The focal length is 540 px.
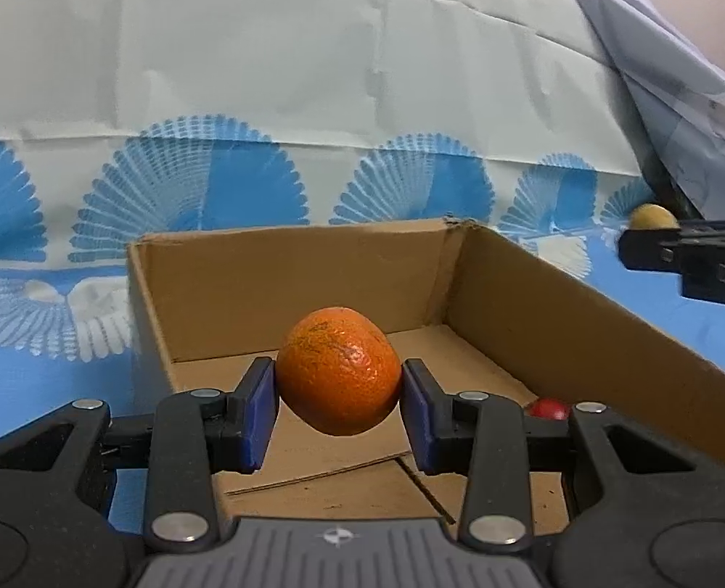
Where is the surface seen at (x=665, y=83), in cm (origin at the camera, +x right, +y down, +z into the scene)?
(58.1, -38.3, 85.3)

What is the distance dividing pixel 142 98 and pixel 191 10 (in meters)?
0.109

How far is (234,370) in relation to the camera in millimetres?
391

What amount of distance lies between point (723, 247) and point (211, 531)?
6.27 inches

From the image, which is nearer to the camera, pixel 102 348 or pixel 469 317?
pixel 102 348

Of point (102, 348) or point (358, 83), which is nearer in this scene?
point (102, 348)

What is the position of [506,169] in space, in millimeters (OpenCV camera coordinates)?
(220, -186, 783)

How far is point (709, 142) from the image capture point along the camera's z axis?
840 mm

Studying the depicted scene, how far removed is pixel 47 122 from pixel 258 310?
0.964ft

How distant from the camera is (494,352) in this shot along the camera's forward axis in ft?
1.466

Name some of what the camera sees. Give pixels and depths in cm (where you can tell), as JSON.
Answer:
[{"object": "open cardboard box", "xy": [612, 336], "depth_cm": 34.4}, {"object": "yellow fruit", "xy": [652, 218], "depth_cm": 22.3}, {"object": "small red fruit", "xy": [548, 410]}]

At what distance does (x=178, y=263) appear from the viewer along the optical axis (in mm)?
347

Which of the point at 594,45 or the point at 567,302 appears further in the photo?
the point at 594,45

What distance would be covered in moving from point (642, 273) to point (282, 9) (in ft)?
2.084

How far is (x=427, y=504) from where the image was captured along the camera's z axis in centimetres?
30.8

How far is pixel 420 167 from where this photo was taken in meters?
0.697

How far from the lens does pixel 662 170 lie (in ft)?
3.343

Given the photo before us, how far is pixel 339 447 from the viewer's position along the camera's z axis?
1.117 feet
